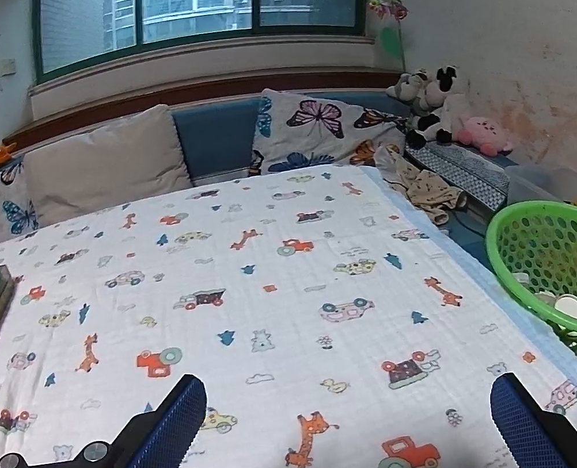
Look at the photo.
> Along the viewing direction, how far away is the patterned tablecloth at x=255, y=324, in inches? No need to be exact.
13 in.
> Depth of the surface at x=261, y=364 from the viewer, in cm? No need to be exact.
28 cm.
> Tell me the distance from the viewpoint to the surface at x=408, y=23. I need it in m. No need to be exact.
1.56 m.
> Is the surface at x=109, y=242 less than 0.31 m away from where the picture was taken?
No.
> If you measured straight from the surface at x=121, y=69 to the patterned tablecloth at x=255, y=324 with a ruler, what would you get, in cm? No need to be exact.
190 cm.
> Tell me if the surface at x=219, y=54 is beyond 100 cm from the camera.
Yes.
